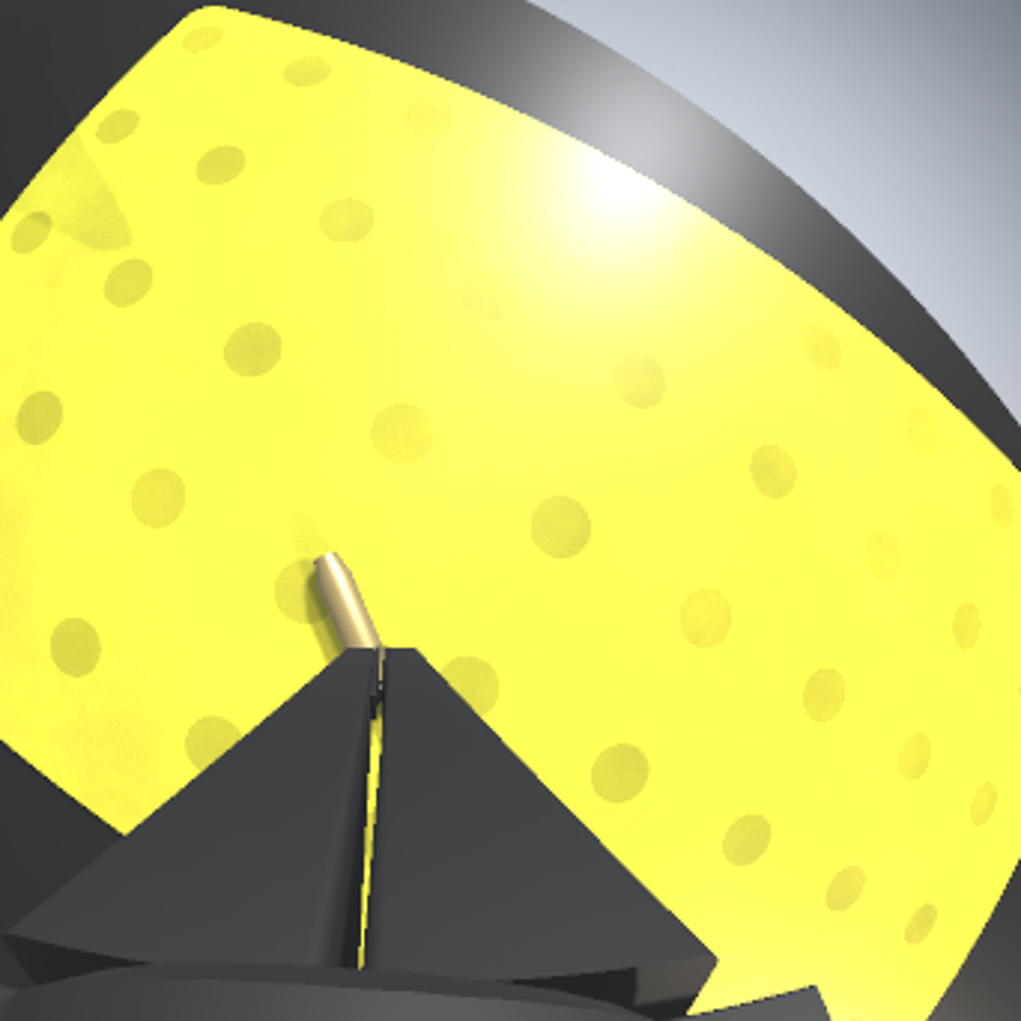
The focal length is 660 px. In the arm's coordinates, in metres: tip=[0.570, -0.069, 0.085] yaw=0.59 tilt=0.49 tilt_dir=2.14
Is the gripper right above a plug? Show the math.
Plug: pixel (344, 604)
Going straight down, the gripper lands at: (391, 638)
Offset right in the image ≈ -0.012 m
Offset up in the image ≈ 0.011 m
Image right, in the arm's axes = (cos(yaw), sin(yaw)) = (cos(0.59), sin(0.59)) = (0.831, 0.556)
Image up, in the arm's axes = (-sin(yaw), cos(yaw)) = (-0.556, 0.831)
Move = offset right * image right + offset up * image up = -0.012 * (0.831, 0.556) + 0.011 * (-0.556, 0.831) = (-0.016, 0.002) m
Goal = tip + move = (0.570, -0.069) + (-0.016, 0.002) = (0.554, -0.067) m
Length of the move = sqrt((-0.016)^2 + 0.002^2) = 0.016 m
Lined up (within 0.02 m)? 0.016 < 0.02, so yes
